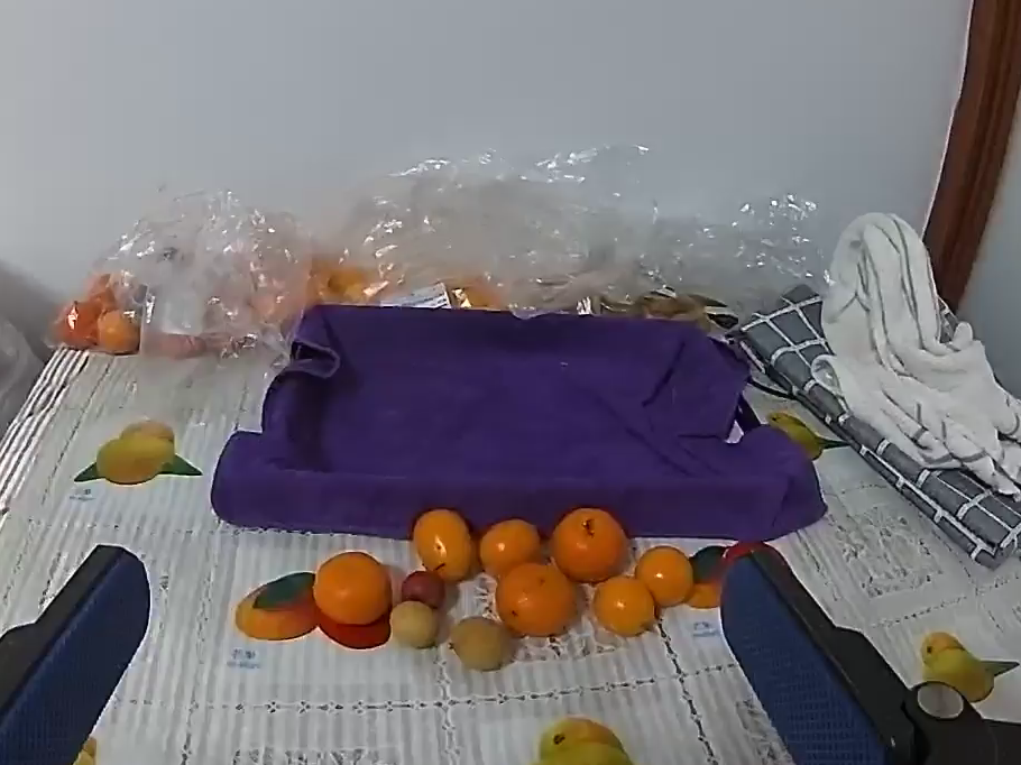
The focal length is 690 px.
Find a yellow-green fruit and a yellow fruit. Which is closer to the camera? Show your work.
Yellow-green fruit: pixel (412, 624), depth ≈ 32.5 cm
Yellow fruit: pixel (443, 537), depth ≈ 36.5 cm
Compare the depths: 32.5 < 36.5
Closer to the camera: yellow-green fruit
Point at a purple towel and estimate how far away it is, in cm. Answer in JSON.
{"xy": [393, 416], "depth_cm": 48.9}
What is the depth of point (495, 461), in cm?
45.2
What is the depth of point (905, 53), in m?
0.58
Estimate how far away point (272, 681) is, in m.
0.30
